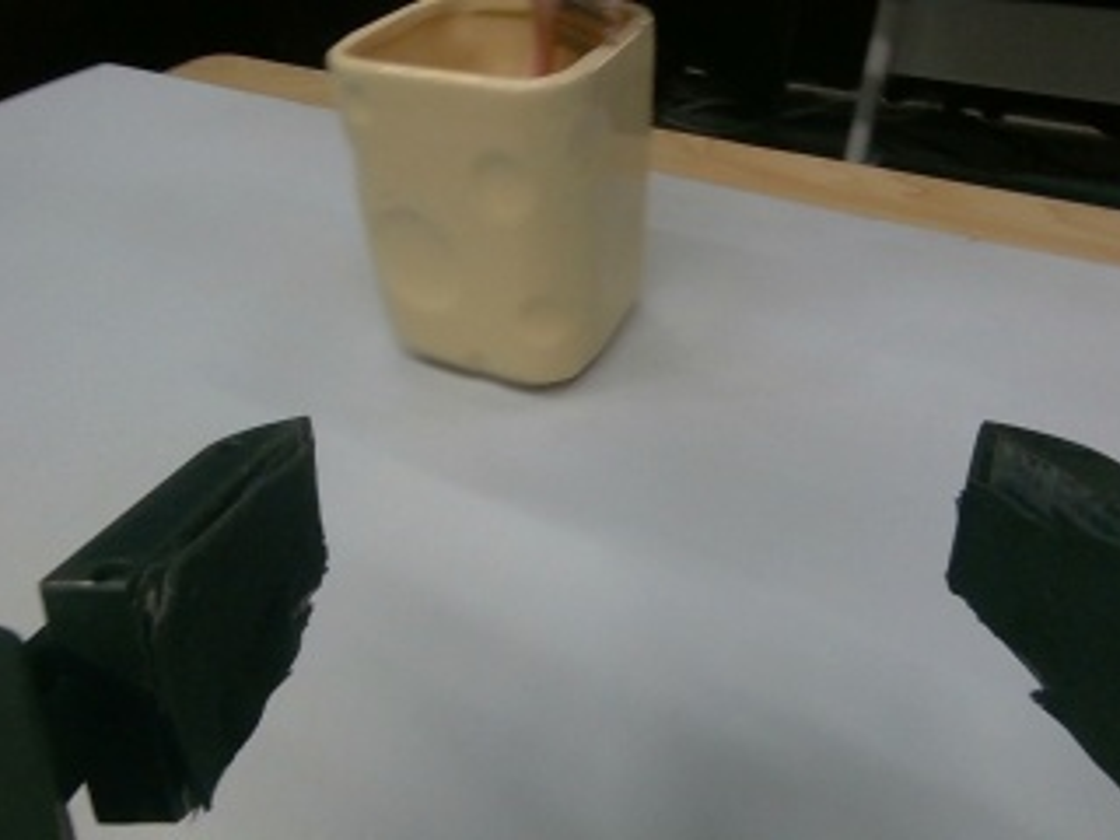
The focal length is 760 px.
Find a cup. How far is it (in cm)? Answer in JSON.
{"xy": [498, 187], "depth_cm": 21.7}
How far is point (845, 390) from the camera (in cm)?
27.0
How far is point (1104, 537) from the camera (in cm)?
7.1
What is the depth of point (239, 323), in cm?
31.3
